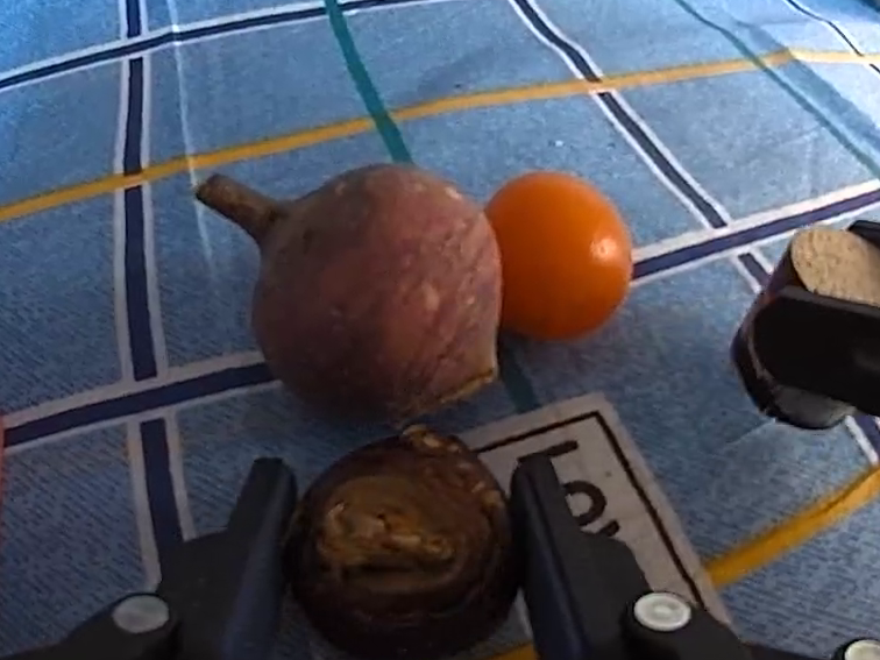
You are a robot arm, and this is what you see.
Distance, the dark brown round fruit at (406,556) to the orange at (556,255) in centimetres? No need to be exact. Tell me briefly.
7 cm
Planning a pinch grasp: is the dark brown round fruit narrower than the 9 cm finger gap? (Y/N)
Y
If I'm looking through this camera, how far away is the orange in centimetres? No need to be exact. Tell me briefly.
Depth: 14 cm.
